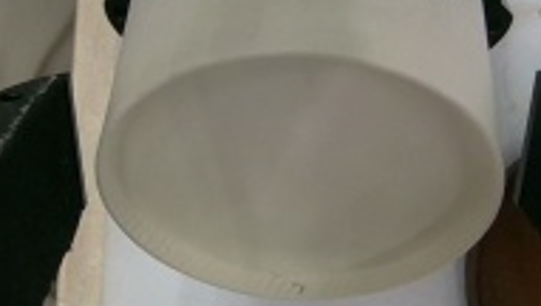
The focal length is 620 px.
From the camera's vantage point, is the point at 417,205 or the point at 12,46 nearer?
the point at 417,205

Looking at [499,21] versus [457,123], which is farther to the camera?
[499,21]

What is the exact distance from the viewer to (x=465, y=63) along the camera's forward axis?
0.235 feet

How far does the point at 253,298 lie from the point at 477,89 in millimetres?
145

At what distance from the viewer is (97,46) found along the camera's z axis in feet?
0.706

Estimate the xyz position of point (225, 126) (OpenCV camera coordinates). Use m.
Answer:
(-0.005, -0.003, 0.071)

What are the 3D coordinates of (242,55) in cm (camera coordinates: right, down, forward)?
(-0.3, -1.0, 6.4)

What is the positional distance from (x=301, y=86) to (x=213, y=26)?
1.2 centimetres

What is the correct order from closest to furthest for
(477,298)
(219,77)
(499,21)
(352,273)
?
1. (219,77)
2. (352,273)
3. (499,21)
4. (477,298)

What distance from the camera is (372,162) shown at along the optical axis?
74 mm

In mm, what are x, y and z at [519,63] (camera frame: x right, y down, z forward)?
(91, -33, 226)

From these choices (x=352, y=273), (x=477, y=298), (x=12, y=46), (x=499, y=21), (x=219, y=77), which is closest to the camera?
(x=219, y=77)

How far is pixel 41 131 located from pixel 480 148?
0.196 ft

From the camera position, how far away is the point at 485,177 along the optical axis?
74 millimetres

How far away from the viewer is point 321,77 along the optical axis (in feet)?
0.213

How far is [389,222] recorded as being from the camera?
3.35 inches

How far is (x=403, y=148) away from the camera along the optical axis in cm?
7.2

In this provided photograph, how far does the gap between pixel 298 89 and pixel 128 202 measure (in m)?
0.037

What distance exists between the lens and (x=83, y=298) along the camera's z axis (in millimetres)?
198

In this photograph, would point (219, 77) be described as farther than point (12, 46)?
No

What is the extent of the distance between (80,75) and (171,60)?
6.12 inches

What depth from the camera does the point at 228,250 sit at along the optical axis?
96 millimetres
